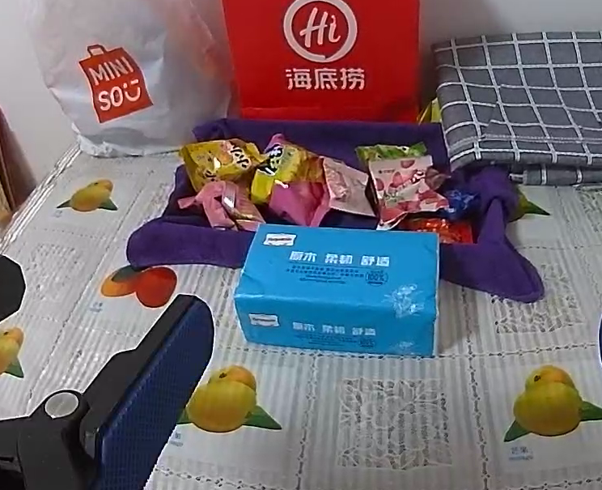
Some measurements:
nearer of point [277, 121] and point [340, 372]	Point [340, 372]
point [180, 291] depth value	46.7 centimetres
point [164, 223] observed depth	48.1 centimetres
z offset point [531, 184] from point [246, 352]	9.7 centimetres
